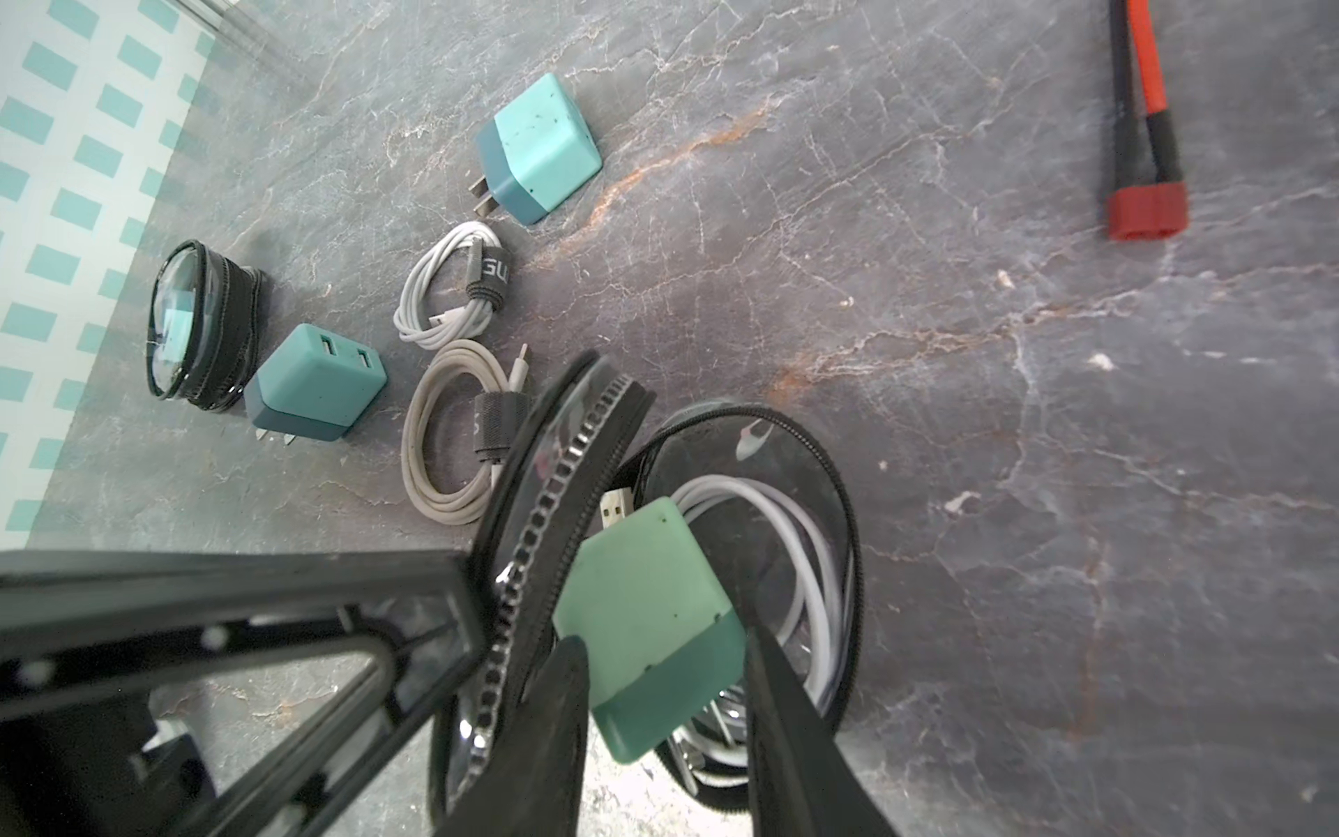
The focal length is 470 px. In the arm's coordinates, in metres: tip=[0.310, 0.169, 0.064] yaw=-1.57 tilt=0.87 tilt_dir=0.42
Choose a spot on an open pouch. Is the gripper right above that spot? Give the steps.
Open pouch: at (725, 457)
Spot straight below the gripper: (671, 668)
Error right in the picture ≈ -0.002 m
Error up in the picture ≈ 0.051 m
Picture right, in the arm's axes = (cos(yaw), sin(yaw)) = (cos(-1.57), sin(-1.57)) = (0.001, -1.000)
Picture up, in the arm's axes = (-sin(yaw), cos(yaw)) = (1.000, 0.001)
Move = error right × picture right + error up × picture up = -0.002 × (0.001, -1.000) + 0.051 × (1.000, 0.001) = (0.051, 0.002) m
Goal = tip + move = (0.310, 0.169) + (0.051, 0.002) = (0.361, 0.171) m
Length of the move = √(0.051² + 0.002²) = 0.051 m
Lined up (within 0.02 m)? 0.051 ≥ 0.02, so no
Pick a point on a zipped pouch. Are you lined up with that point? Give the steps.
Zipped pouch: at (203, 325)
Spot straight below the gripper: (671, 668)
Error right in the picture ≈ -0.322 m
Error up in the picture ≈ 0.149 m
Picture right, in the arm's axes = (cos(yaw), sin(yaw)) = (cos(-1.57), sin(-1.57)) = (0.001, -1.000)
Picture up, in the arm's axes = (-sin(yaw), cos(yaw)) = (1.000, 0.001)
Move = error right × picture right + error up × picture up = -0.322 × (0.001, -1.000) + 0.149 × (1.000, 0.001) = (0.149, 0.322) m
Goal = tip + move = (0.310, 0.169) + (0.149, 0.322) = (0.459, 0.491) m
Length of the move = √(0.149² + 0.322²) = 0.355 m
Lined up (within 0.02 m)? 0.355 ≥ 0.02, so no
